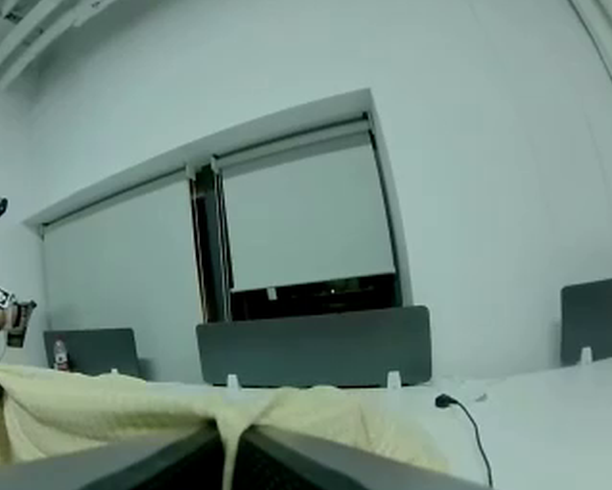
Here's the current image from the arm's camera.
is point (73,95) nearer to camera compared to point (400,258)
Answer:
nope
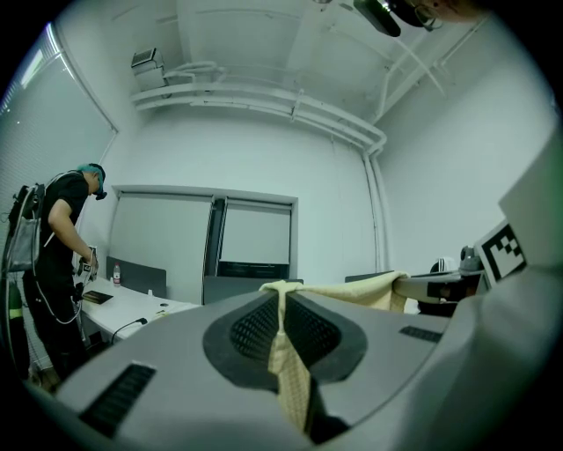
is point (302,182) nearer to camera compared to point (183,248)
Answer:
nope
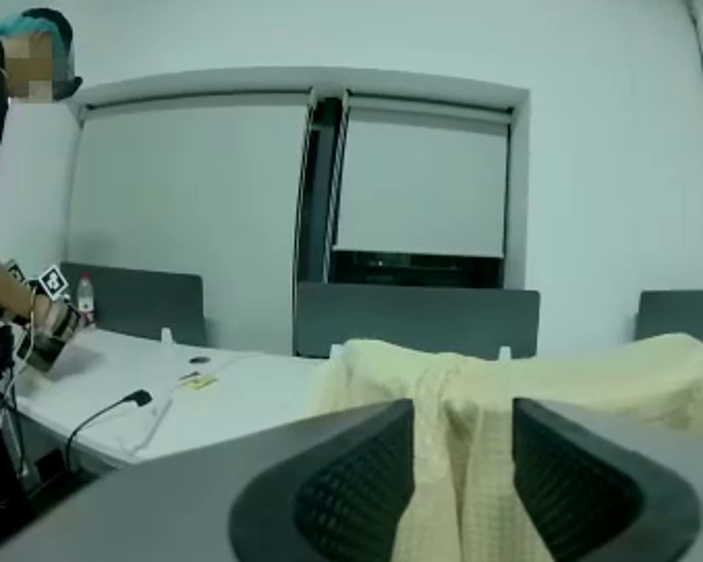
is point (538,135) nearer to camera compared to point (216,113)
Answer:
yep
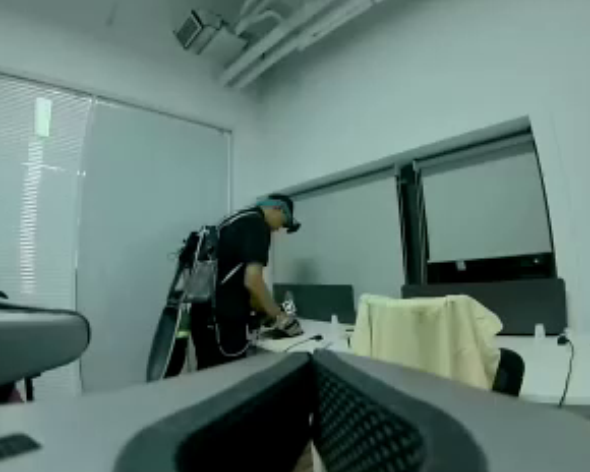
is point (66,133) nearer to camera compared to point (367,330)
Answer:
nope
